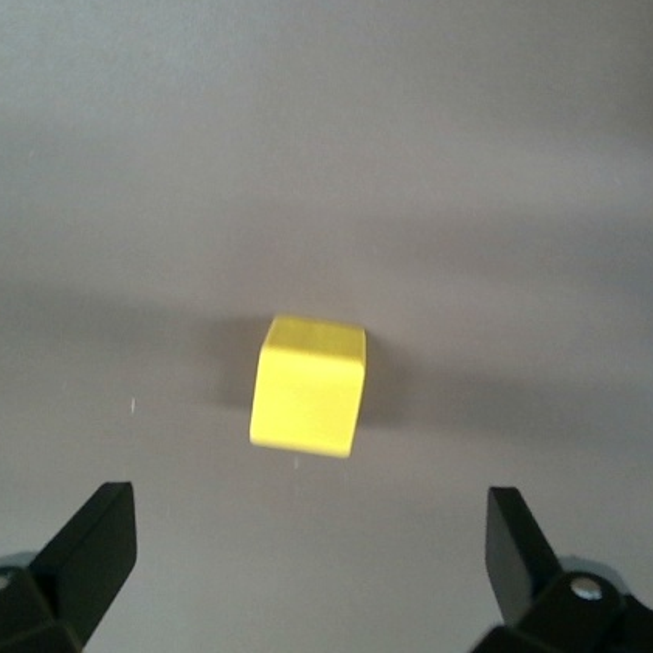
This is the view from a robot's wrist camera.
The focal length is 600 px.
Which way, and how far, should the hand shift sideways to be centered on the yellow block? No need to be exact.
About 0.01 metres to the left, I think.
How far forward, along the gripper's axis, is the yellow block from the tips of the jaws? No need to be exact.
Estimated 0.12 metres.
